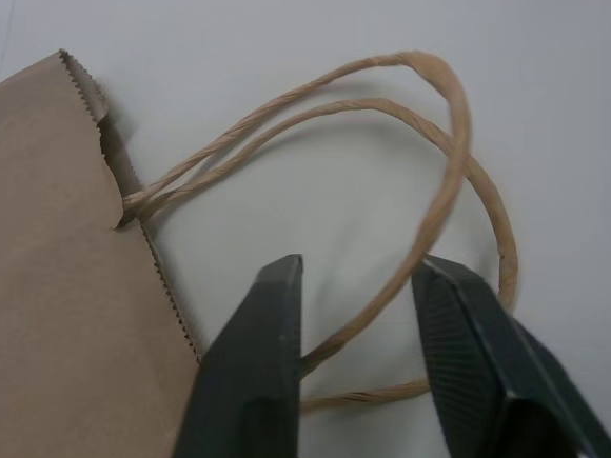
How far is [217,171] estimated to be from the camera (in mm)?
139

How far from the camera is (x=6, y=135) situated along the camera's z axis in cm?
15.5

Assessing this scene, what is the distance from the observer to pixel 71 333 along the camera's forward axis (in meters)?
0.125

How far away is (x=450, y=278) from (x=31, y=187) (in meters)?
0.142

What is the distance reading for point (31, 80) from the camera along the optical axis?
6.27 inches

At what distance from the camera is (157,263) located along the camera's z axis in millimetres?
135

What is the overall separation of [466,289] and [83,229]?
118 mm

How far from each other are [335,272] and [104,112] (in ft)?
0.346

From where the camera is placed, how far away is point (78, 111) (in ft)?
0.493

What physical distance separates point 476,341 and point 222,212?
93mm

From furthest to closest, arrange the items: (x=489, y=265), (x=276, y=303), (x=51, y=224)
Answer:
(x=51, y=224) > (x=489, y=265) > (x=276, y=303)

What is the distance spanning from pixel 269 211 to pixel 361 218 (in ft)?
0.097

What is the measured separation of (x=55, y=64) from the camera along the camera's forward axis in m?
0.158

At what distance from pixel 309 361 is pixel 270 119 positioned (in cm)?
8.0

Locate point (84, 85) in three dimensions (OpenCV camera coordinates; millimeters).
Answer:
(-83, -54, 157)

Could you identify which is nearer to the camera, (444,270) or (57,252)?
(444,270)

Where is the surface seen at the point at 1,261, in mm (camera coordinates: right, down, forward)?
(-101, 11, 138)

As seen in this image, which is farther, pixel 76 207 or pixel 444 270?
pixel 76 207

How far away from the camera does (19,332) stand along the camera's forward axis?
0.129 m

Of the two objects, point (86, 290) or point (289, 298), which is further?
point (86, 290)

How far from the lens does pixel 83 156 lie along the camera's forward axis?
14.4cm

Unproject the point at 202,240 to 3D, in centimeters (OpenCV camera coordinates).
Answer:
(-3.4, 0.4, 13.7)

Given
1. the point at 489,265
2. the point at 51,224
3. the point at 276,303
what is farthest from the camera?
the point at 51,224
